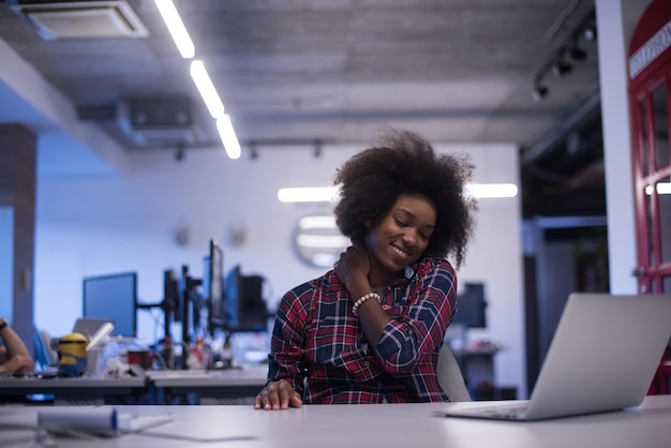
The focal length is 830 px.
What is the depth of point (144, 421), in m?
1.307
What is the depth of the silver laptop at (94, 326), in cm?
436.3
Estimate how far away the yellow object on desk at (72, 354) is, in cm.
387.5
